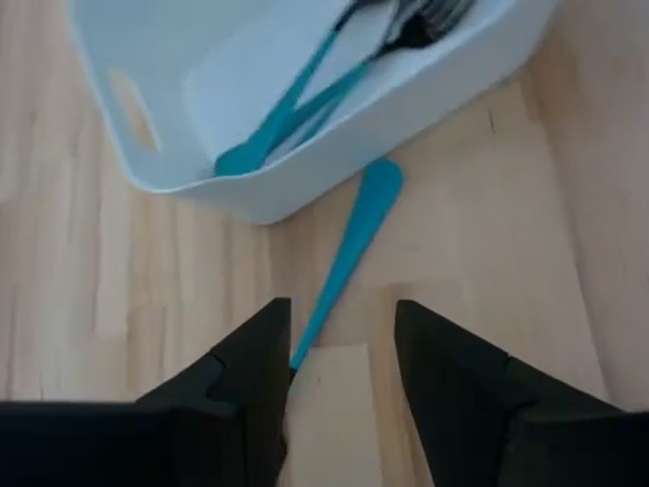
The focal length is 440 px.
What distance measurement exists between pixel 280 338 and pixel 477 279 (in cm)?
13.5

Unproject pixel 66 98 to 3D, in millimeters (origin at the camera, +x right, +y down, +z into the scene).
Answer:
(-183, -103, 304)

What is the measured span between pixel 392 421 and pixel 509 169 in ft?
0.41

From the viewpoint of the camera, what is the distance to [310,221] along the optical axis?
0.23 metres

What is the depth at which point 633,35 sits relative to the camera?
0.20 meters

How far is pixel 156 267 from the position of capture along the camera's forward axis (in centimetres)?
24.8

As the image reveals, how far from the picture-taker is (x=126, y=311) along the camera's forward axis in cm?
24.7

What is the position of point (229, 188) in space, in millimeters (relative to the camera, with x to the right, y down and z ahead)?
(-38, -21, 172)

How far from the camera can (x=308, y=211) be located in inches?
8.93

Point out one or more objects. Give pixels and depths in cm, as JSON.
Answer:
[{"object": "white tray", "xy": [280, 190], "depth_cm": 19.4}, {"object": "blue-handled fork", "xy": [341, 257], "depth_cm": 21.3}]

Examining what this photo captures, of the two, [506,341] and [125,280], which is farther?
[125,280]

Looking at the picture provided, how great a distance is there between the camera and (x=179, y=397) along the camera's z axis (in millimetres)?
59

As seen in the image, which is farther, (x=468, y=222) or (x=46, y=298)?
(x=46, y=298)

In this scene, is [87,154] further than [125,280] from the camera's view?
Yes

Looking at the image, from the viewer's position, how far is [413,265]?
0.672ft

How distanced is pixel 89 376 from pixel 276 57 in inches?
8.33

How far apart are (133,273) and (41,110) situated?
160 mm

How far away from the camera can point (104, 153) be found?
0.28 metres
